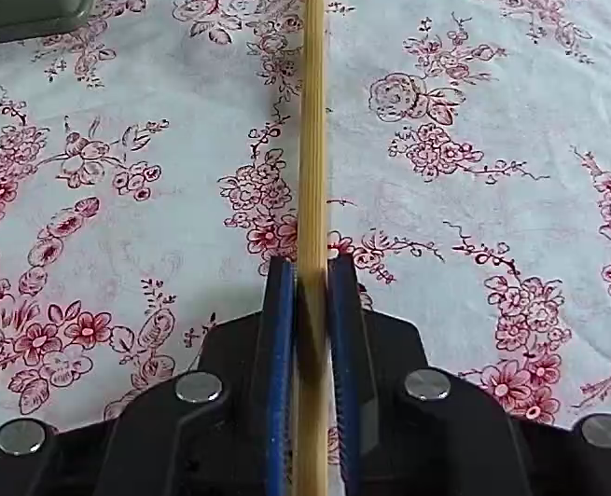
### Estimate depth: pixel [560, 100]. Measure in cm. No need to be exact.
Approximately 16 cm.

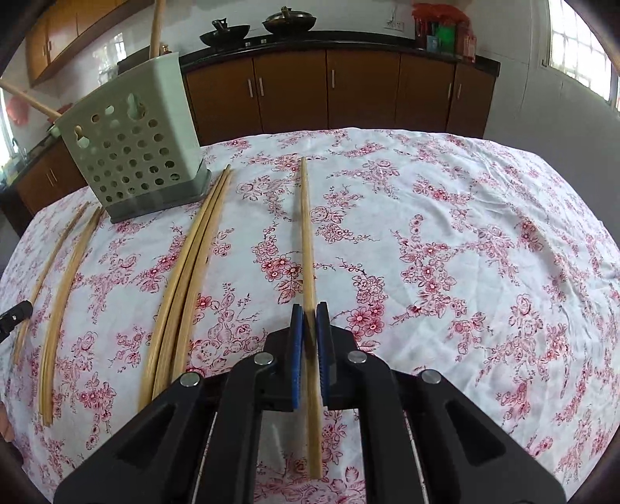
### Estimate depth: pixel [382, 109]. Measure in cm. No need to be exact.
Approximately 114 cm.

